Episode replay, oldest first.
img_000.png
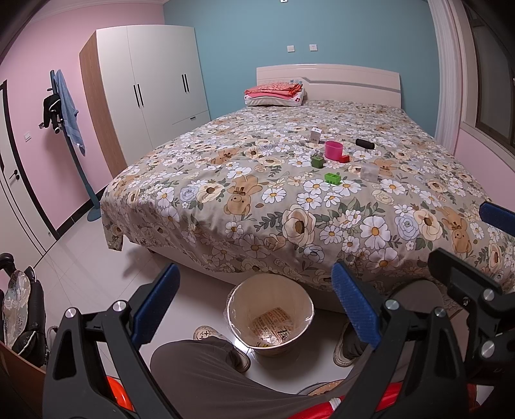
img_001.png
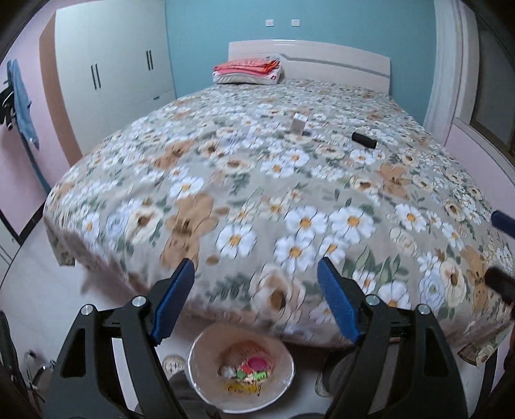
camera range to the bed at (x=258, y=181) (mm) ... 402
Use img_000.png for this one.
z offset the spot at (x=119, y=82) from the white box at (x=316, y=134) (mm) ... 542
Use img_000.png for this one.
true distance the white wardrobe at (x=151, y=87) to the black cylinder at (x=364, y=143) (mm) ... 2214
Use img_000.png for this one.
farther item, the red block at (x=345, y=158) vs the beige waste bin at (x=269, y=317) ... beige waste bin
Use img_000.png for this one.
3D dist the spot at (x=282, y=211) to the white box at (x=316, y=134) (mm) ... 481
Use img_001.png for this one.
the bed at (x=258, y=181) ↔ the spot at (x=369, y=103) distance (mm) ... 1289
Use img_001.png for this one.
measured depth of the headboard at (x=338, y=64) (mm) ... 1442
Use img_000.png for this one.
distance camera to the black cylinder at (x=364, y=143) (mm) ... 688
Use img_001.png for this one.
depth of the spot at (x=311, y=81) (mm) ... 1581
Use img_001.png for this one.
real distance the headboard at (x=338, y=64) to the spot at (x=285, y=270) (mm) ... 2099
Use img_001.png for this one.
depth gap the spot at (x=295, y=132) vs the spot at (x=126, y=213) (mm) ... 240
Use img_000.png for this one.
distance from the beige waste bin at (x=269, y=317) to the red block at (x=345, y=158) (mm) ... 666
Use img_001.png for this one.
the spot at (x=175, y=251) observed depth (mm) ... 294
